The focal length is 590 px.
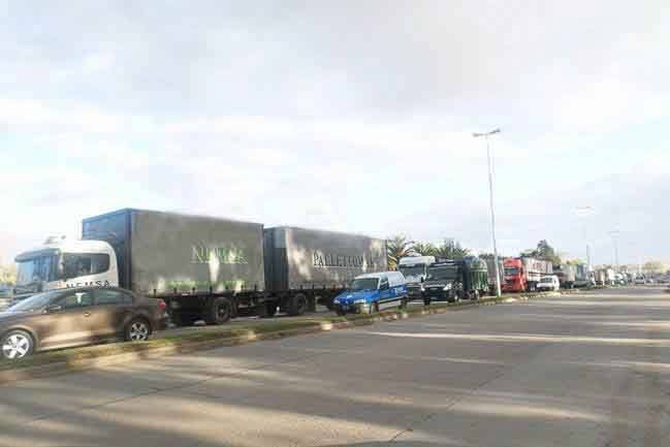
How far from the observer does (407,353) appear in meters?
11.3

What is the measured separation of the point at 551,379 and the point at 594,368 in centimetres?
139

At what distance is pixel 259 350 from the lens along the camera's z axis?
1220 cm

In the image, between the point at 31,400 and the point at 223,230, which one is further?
the point at 223,230

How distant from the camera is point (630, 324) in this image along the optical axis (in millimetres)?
16547

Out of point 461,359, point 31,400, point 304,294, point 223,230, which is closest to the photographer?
point 31,400

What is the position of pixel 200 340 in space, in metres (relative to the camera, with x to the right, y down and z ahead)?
(-2.90, 2.52, 12.66)

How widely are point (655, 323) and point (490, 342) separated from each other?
22.8 feet

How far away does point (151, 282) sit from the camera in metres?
18.5

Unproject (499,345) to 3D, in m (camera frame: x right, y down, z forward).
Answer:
(3.45, 2.56, 12.31)

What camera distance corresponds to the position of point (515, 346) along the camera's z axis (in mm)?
12117

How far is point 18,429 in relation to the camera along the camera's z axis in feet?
19.9

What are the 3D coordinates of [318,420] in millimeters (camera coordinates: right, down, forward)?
(-174, 2081, 6184)

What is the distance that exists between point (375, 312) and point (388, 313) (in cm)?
172

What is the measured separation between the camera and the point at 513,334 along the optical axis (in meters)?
14.3

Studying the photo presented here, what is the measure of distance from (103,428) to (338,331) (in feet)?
33.9

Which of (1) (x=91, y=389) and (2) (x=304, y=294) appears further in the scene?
(2) (x=304, y=294)

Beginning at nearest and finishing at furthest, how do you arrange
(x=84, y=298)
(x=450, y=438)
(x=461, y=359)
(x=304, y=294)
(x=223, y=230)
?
(x=450, y=438) < (x=461, y=359) < (x=84, y=298) < (x=223, y=230) < (x=304, y=294)

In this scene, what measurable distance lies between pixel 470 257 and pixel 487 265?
18.9 ft

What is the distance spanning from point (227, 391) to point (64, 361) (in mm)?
3662

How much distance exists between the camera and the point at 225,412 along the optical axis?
663 cm

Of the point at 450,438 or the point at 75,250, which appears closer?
the point at 450,438

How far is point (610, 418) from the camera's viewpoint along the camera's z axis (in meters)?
6.21
